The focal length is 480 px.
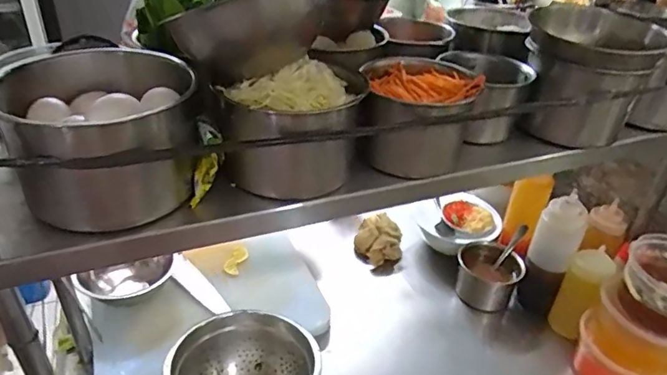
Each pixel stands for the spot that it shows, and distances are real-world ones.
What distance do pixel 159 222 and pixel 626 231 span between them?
795 mm

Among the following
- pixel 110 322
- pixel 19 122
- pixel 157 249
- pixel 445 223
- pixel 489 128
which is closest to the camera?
pixel 19 122

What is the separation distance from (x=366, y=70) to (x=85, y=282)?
631mm

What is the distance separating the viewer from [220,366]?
75.6 centimetres

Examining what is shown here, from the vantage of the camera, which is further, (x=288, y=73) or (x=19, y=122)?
(x=288, y=73)

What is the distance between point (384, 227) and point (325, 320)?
262 millimetres

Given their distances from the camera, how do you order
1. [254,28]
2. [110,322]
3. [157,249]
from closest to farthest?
[254,28] → [157,249] → [110,322]

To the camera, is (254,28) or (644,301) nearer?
(254,28)

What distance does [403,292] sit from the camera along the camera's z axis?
0.978 metres

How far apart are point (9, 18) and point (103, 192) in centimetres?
174.5

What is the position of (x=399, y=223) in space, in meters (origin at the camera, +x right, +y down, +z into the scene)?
(0.150, 0.082, 1.096)

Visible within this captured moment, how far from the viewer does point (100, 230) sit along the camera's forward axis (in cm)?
42.3

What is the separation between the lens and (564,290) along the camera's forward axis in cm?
87.1

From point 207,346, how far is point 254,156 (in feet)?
1.321

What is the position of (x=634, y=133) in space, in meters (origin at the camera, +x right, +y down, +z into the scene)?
(0.397, -0.071, 0.637)

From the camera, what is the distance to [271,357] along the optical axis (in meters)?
0.774

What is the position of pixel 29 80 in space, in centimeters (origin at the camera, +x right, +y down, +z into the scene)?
(-28.1, -9.9, 44.7)

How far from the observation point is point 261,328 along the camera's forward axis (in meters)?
0.758

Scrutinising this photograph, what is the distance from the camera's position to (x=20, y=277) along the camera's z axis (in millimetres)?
404

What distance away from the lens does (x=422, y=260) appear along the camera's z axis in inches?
41.07

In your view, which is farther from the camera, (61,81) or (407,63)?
(407,63)

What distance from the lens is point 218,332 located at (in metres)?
0.750

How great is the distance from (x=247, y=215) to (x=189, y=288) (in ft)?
1.531
